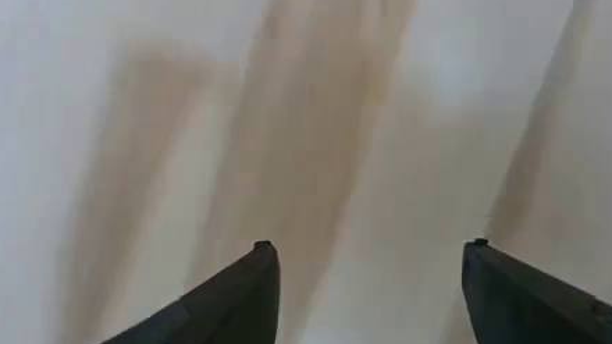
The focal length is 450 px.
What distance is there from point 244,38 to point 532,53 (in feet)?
0.285

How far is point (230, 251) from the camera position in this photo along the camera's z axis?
15.3 centimetres

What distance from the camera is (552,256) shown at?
0.136 meters

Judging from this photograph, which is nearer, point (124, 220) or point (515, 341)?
point (515, 341)

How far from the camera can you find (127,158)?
0.154 metres

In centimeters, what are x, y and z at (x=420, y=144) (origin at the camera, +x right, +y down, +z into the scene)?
(3.6, -0.9, 13.8)

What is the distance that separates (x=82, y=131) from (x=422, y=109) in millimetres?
112

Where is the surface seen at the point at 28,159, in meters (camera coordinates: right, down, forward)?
(-0.095, -0.004, 0.159)

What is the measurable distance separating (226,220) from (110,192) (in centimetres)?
4.1

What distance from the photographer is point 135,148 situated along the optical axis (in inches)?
6.01

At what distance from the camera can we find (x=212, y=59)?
0.145 m

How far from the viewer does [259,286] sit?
8.5 cm

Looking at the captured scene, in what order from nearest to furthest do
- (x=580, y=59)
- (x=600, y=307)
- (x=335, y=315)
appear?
(x=600, y=307) < (x=580, y=59) < (x=335, y=315)

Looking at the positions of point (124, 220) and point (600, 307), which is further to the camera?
point (124, 220)

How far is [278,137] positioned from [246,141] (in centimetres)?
1.1

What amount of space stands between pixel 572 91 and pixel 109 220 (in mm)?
155

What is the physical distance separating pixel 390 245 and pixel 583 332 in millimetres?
84

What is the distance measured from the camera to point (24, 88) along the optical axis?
6.14 inches

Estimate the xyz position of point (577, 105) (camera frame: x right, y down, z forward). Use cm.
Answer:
(8.1, -2.0, 12.9)

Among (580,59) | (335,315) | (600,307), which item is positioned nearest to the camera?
(600,307)

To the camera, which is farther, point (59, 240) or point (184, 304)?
point (59, 240)

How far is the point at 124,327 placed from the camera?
0.163m

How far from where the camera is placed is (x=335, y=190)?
14.4cm
